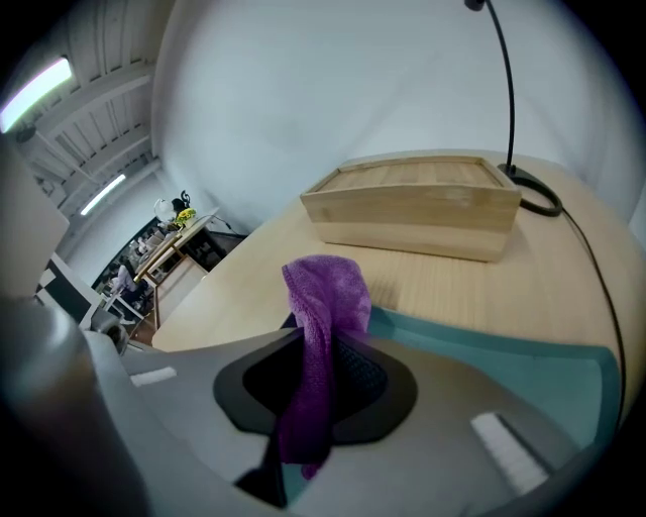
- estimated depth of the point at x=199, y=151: 115.3 centimetres
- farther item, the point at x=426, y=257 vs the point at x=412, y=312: The point at x=426, y=257
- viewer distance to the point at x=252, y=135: 78.4 centimetres
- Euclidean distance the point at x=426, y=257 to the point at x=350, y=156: 67.9 centimetres
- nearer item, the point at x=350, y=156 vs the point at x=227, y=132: The point at x=350, y=156
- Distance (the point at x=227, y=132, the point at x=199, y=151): 69.0 centimetres
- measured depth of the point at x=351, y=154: 63.3 centimetres
